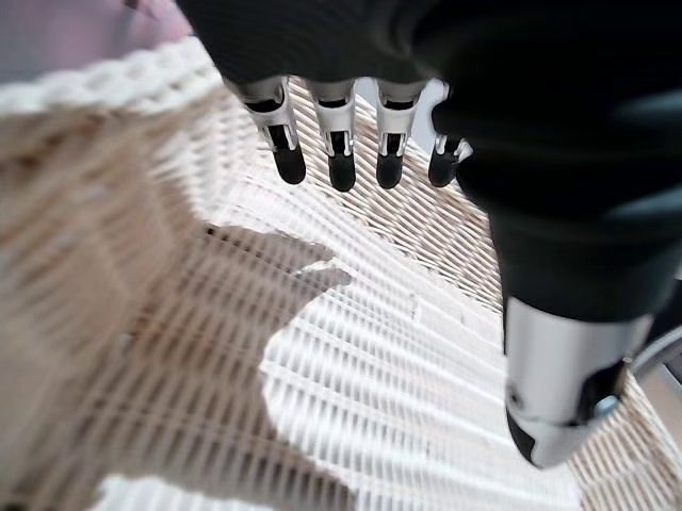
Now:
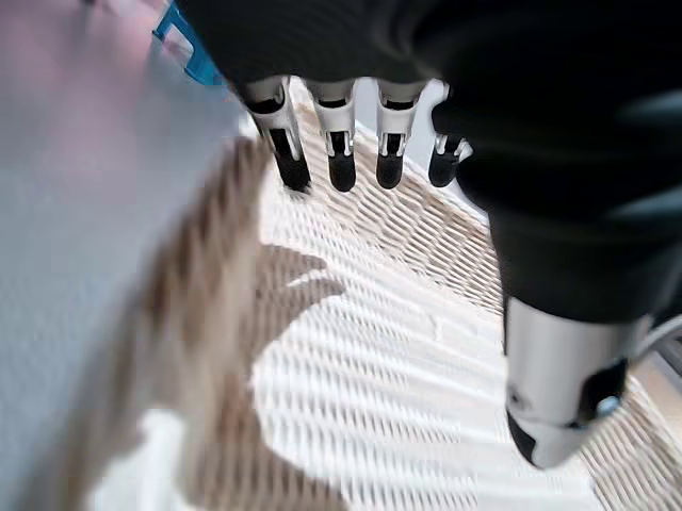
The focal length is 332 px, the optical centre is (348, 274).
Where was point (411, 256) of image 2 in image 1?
[402, 236]
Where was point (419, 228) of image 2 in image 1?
[410, 206]
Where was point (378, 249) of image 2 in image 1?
[368, 227]
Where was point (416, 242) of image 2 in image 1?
[406, 221]
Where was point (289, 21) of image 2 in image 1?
on the gripper
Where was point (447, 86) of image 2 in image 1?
on the gripper
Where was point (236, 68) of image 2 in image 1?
on the gripper
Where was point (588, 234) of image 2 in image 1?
on the gripper
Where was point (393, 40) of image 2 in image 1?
on the gripper
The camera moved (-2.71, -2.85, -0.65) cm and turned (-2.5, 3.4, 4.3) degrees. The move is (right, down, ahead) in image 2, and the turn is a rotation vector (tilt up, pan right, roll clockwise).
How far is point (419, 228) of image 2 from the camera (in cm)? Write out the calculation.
Match in image 1: (410, 206)
Lens distortion: small
Corrected for the turn = (410, 206) rotated by (2.5, -3.4, -4.3) degrees = (385, 188)
Disparity in y = 188 - 228 = -40 px
Pixels from centre = 188 - 274 = -86 px
Depth = (focal length * move down - pixels from centre * move ahead) / disparity = (332 * (-2.85) - (-86) * (-0.65)) / (-40) = (-946.2 - 55.9) / (-40) = -1002.1 / (-40) = 25.1 cm
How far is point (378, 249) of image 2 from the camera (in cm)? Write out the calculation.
Match in image 1: (368, 227)
Lens distortion: small
Corrected for the turn = (368, 227) rotated by (2.5, -3.4, -4.3) degrees = (344, 212)
Disparity in y = 212 - 249 = -37 px
Pixels from centre = 212 - 274 = -62 px
Depth = (focal length * move down - pixels from centre * move ahead) / disparity = (332 * (-2.85) - (-62) * (-0.65)) / (-37) = (-946.2 - 40.3) / (-37) = -986.5 / (-37) = 26.7 cm
